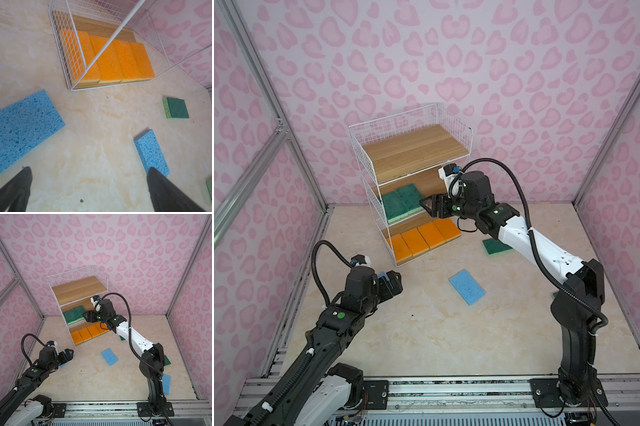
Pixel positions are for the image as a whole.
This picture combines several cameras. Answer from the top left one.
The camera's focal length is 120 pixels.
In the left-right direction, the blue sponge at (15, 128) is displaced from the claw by 112 mm to the left.
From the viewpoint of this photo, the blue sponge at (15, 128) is 185 mm away.
